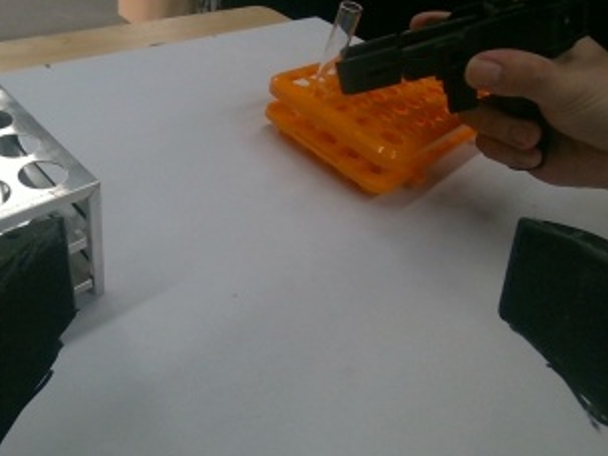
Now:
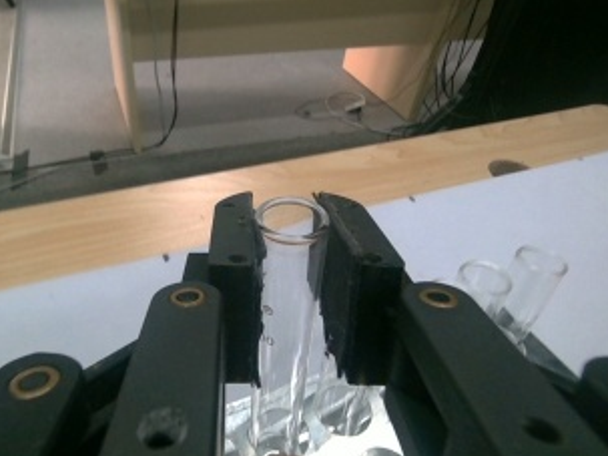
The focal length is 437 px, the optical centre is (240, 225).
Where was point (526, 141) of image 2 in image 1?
[187, 30]
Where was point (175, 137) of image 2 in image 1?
out of view
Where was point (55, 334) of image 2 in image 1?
out of view
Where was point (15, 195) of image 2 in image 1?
out of view
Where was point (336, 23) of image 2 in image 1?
out of view
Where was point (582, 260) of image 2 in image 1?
[181, 97]
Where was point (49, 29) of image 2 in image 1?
out of view
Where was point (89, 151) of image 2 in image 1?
out of view
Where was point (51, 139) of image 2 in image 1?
out of view
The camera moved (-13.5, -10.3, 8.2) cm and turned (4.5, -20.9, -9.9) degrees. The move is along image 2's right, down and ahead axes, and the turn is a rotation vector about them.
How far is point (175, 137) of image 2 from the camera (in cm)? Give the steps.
In image 1: out of view, so can't triangulate
Depth ≈ 168.7 cm
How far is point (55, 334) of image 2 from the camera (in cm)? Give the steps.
In image 1: out of view, so can't triangulate
Depth ≈ 23.8 cm
